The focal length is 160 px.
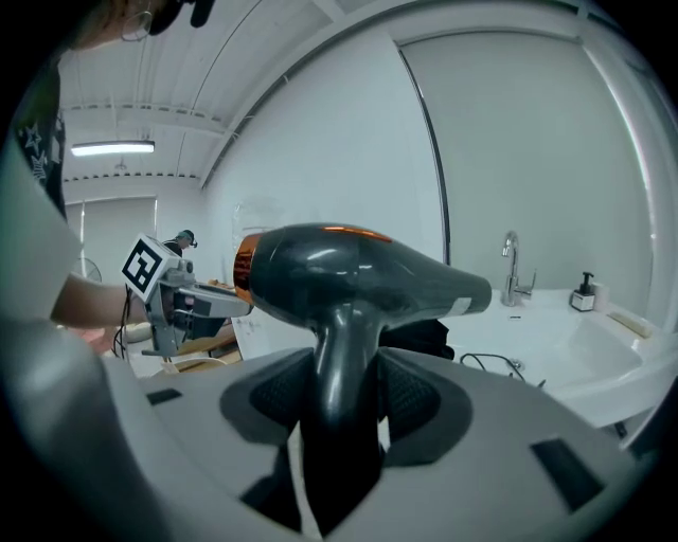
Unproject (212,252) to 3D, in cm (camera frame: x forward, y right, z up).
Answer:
(230.3, -222.6, 25.7)

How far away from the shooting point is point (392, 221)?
26.09 inches

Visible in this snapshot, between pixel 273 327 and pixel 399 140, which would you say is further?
pixel 273 327

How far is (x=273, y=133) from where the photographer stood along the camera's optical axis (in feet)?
3.464

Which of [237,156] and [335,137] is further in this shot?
[237,156]

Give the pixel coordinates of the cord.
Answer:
(503, 358)

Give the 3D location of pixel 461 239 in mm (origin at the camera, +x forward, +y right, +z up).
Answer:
(611, 533, 123)

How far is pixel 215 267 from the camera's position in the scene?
7.376 ft

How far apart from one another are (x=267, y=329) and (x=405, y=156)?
1076 mm

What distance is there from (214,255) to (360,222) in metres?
2.639

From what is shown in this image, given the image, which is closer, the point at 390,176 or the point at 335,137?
the point at 390,176

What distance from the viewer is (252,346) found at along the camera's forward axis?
81.9cm

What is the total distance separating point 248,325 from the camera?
78.3 cm

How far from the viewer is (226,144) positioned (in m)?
1.588

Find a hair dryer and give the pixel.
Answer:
(350, 270)

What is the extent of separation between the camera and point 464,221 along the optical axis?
59.2 centimetres

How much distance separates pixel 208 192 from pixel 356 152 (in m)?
3.127

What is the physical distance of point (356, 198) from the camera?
0.743 meters

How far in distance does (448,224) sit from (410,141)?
16.00 inches
